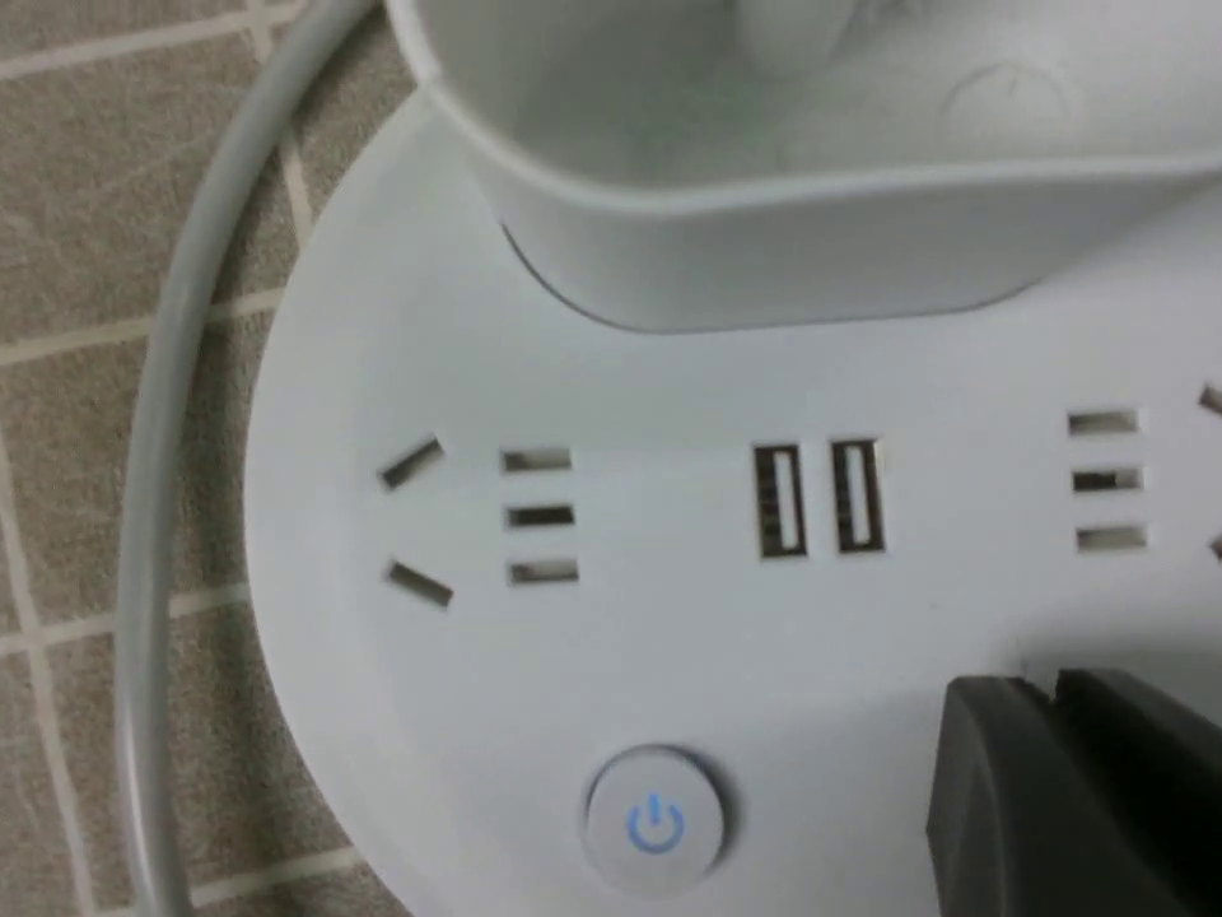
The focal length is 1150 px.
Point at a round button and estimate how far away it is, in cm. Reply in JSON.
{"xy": [654, 823], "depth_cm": 12.1}
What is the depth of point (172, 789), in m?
0.148
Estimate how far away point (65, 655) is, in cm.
15.2
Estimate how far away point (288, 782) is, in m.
0.150
